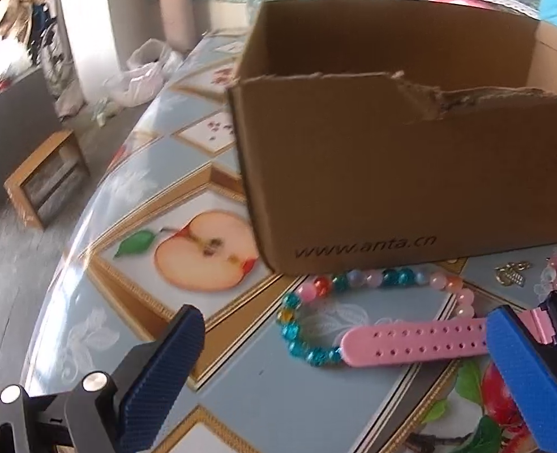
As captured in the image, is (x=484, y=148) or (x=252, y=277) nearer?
(x=484, y=148)

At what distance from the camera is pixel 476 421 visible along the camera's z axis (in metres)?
0.134

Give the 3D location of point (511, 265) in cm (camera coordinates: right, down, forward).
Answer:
(15.7, 2.8, 19.7)

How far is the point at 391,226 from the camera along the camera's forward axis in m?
0.184

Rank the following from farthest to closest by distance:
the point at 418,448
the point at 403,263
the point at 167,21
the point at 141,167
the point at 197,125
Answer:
1. the point at 167,21
2. the point at 197,125
3. the point at 141,167
4. the point at 403,263
5. the point at 418,448

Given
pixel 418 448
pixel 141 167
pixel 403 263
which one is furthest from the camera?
pixel 141 167

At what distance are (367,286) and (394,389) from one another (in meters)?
0.067

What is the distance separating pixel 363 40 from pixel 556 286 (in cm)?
28.3

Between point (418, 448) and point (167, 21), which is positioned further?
point (167, 21)

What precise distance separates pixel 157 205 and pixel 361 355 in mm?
195

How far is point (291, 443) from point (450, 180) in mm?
153

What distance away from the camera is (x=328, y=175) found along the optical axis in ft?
0.520

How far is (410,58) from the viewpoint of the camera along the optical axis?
316mm

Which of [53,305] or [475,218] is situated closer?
[475,218]

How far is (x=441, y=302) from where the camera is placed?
187 mm

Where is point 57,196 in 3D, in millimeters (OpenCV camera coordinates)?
(-846, -101, 1123)

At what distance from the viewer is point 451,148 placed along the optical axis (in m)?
0.147

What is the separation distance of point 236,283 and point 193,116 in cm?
23.4

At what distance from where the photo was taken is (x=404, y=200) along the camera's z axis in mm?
170

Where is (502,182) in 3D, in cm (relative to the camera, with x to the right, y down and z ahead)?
(12.2, -2.4, 16.2)

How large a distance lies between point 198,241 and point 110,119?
5.137ft

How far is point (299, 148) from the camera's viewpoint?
14.8 centimetres

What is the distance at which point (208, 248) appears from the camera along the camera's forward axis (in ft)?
0.770
